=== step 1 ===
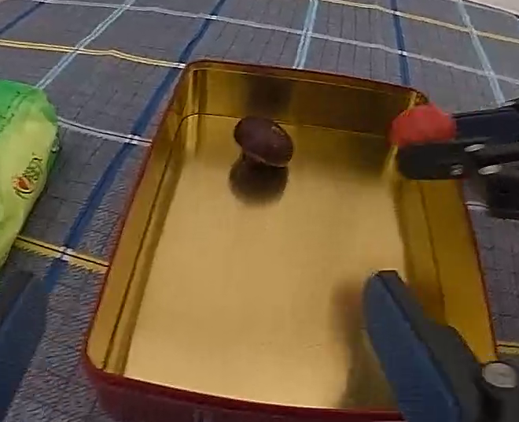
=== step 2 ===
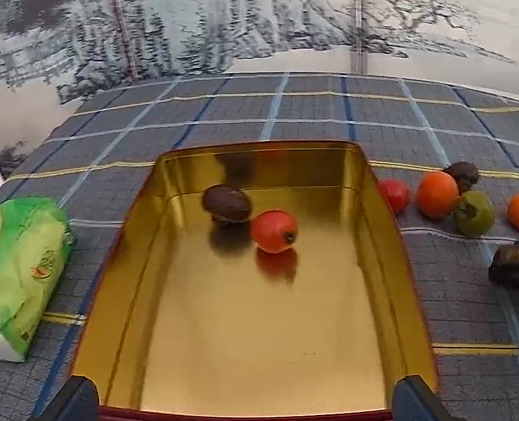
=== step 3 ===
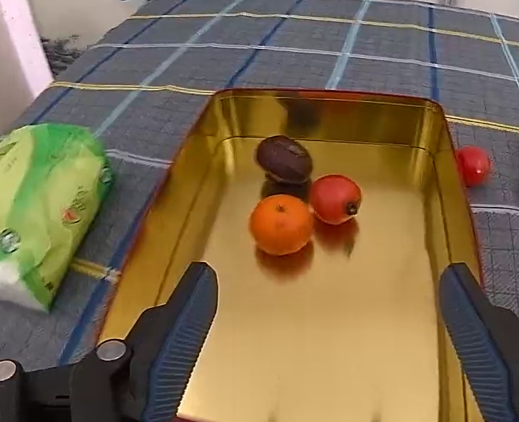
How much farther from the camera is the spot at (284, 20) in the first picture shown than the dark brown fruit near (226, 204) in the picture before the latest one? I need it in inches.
8.2 inches
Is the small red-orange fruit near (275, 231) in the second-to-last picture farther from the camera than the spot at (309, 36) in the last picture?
no
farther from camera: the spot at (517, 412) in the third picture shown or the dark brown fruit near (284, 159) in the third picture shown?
the dark brown fruit near (284, 159) in the third picture shown
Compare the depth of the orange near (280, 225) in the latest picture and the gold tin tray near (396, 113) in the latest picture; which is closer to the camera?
the orange
